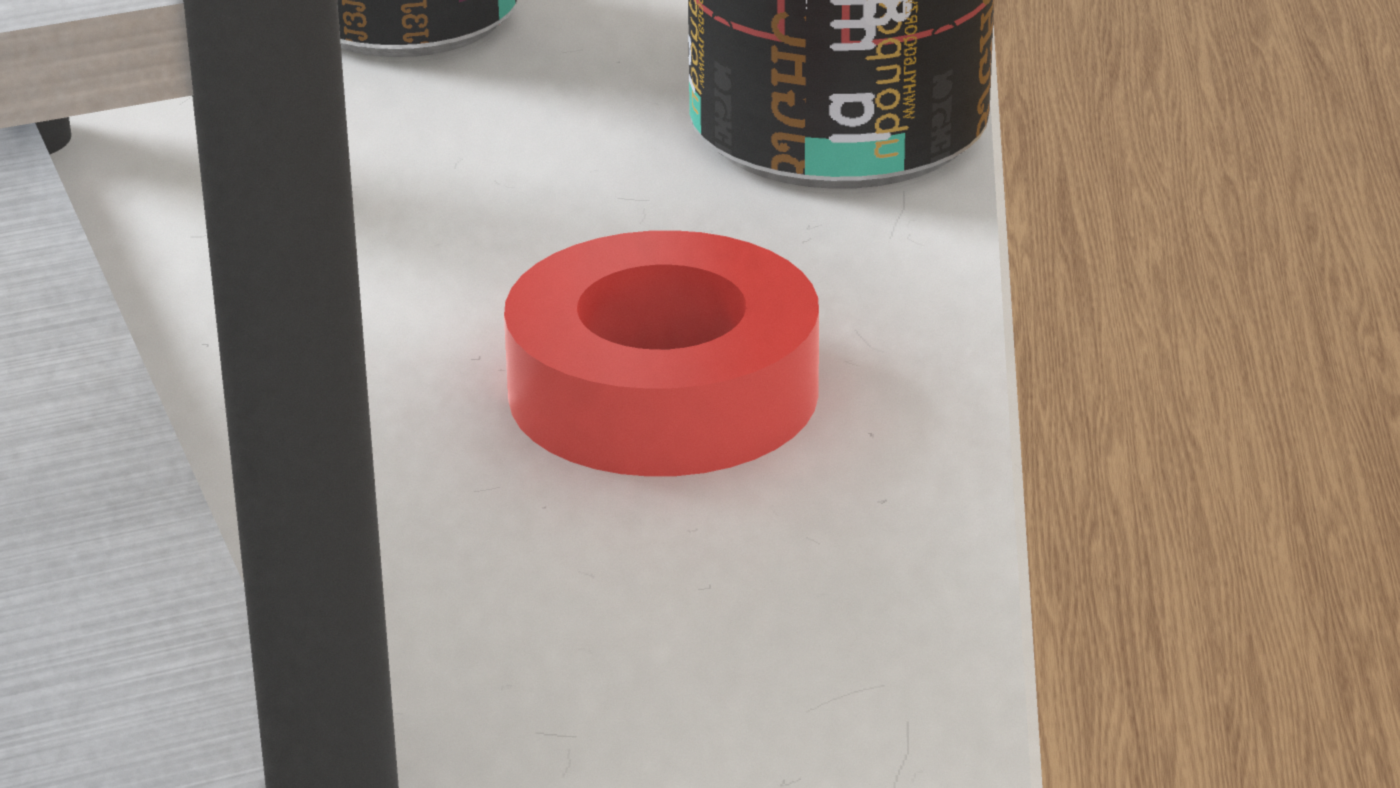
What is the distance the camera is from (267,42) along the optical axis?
0.414m

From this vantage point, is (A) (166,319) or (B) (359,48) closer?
(A) (166,319)

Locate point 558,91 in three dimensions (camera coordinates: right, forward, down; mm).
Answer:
(-32, 722, -69)

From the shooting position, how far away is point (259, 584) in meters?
0.462

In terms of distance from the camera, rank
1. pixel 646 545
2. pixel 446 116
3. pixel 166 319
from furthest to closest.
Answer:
pixel 446 116 → pixel 166 319 → pixel 646 545

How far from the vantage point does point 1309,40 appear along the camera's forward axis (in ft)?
8.140

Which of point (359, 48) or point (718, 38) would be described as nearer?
point (718, 38)

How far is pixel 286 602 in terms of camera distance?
46.1cm

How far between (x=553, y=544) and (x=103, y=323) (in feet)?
0.345

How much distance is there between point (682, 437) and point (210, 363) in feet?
0.334

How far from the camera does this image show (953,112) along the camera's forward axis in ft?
2.221

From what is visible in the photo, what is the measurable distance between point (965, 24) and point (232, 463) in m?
0.261

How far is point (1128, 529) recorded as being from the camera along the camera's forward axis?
1.908 meters

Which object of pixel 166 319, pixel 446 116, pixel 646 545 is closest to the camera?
pixel 646 545

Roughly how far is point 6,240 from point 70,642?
0.141 m

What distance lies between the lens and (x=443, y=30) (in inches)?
28.83

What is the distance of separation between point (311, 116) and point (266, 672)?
9.3 cm

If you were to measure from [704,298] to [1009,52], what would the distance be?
188.5 cm

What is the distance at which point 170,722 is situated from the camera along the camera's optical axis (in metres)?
0.502

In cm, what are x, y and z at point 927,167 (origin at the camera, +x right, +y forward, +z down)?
(4.8, 67.9, -4.8)

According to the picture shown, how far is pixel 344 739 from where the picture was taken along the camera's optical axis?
0.474 m

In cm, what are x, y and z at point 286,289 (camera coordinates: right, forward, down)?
(-5.6, 43.3, -1.4)

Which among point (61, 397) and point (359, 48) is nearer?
point (61, 397)
